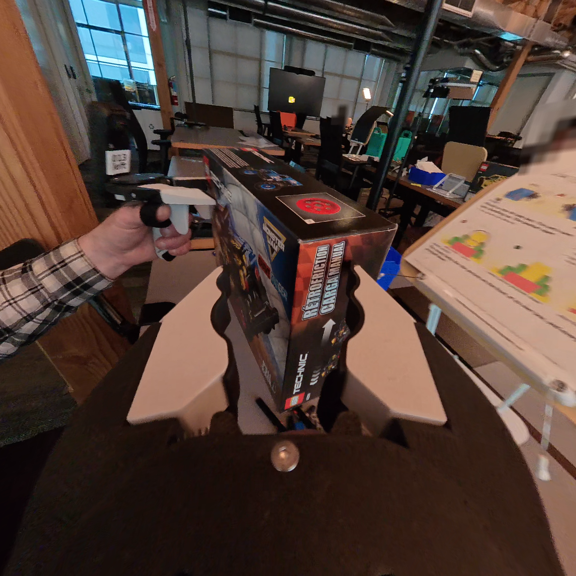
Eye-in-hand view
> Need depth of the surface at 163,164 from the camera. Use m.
1.93 metres.
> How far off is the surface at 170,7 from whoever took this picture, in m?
4.88 metres.
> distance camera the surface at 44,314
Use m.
0.36 metres.
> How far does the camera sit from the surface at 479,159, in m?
1.62 metres.
